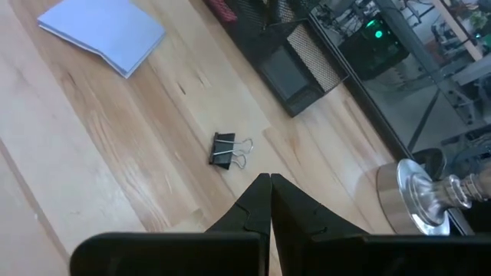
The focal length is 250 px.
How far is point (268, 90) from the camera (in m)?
0.32
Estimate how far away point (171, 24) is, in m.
0.27
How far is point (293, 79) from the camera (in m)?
0.36
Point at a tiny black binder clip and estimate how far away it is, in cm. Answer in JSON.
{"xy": [224, 152], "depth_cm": 22.9}
